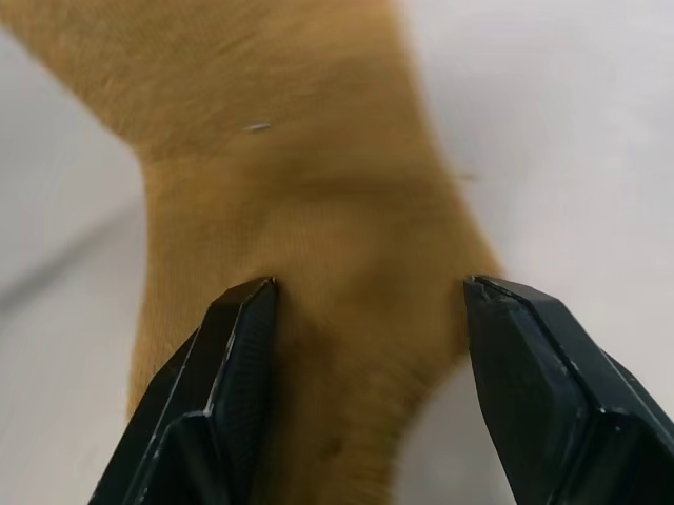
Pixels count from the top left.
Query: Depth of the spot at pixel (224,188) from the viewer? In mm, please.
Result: Seen from the camera, the spot at pixel (224,188) lies at a depth of 103 millimeters.
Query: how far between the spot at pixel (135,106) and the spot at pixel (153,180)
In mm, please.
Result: The spot at pixel (135,106) and the spot at pixel (153,180) are 18 millimeters apart.
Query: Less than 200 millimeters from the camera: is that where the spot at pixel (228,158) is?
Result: Yes.
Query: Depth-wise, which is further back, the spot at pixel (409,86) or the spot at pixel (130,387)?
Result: Measured from the camera, the farther of the spot at pixel (409,86) and the spot at pixel (130,387) is the spot at pixel (409,86).
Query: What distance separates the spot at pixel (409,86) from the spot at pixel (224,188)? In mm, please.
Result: The direct distance between the spot at pixel (409,86) and the spot at pixel (224,188) works out to 57 millimeters.
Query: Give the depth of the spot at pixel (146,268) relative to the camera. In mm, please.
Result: The z-distance from the camera to the spot at pixel (146,268) is 100 millimeters.
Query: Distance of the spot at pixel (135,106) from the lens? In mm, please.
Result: From the lens, the spot at pixel (135,106) is about 99 millimeters away.
